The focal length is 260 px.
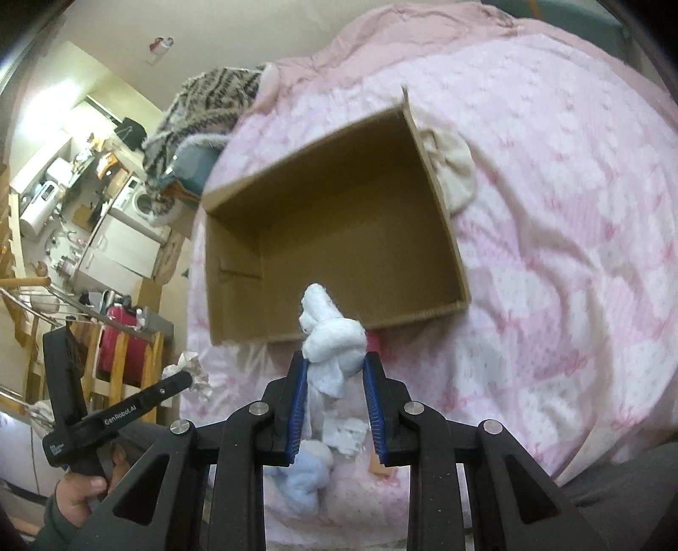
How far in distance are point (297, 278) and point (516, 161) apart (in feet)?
1.167

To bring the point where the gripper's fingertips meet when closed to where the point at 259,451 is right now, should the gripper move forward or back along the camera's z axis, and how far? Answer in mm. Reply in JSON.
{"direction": "back", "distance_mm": 67}

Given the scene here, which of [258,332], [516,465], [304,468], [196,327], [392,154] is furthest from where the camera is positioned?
[196,327]

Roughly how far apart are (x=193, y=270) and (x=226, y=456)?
0.537 metres

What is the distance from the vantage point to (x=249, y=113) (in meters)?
0.715

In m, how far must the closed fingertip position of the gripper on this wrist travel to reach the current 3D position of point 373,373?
0.034

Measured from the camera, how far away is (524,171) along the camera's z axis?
0.250 meters

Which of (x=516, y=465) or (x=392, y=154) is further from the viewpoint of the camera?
(x=392, y=154)

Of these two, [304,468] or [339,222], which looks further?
[339,222]

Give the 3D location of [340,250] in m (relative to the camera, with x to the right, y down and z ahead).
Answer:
(0.005, -0.055, 0.328)

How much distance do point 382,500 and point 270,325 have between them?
275mm

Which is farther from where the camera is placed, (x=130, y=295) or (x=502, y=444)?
(x=130, y=295)

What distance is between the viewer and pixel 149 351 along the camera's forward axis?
1315mm

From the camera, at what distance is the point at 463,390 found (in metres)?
0.203

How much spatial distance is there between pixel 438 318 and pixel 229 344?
0.230 m

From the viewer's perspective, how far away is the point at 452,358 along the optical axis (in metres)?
0.223

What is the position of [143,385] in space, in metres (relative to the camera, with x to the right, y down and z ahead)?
(-1.211, 0.569, 1.225)

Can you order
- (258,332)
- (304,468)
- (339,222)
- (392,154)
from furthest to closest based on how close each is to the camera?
(258,332) > (339,222) > (392,154) > (304,468)

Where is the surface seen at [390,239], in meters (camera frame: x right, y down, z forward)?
(0.063, -0.064, 0.296)

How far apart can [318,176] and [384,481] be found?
0.333 m

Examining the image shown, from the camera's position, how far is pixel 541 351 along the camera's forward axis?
18.0cm

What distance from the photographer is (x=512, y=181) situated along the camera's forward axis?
0.257 m

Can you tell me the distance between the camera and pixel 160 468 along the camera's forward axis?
4.7cm

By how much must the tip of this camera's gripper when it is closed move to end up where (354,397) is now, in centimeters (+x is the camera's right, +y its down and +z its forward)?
(1.8, 7.5, 13.7)

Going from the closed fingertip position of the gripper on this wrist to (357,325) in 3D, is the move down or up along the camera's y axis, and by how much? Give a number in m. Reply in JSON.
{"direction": "up", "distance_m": 0.022}

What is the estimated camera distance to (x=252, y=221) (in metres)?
0.372

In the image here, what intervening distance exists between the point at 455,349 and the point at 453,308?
0.073 meters
